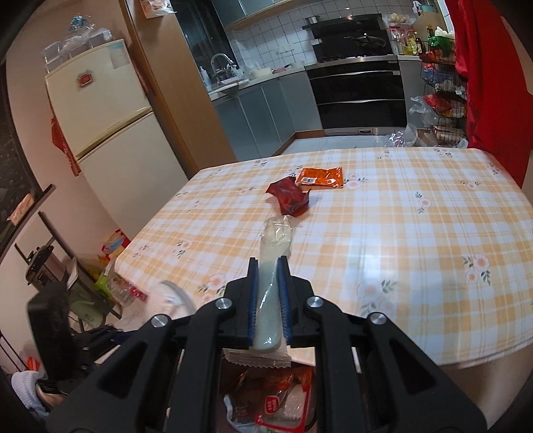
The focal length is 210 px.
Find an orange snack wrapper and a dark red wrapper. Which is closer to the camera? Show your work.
Orange snack wrapper: pixel (309, 176), depth ≈ 52.1 cm
Dark red wrapper: pixel (293, 200), depth ≈ 43.5 cm
Depths: 43.5 < 52.1
Closer: dark red wrapper
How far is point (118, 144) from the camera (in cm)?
73.0
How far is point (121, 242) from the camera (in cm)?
108.5
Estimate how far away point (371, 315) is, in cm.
6.7
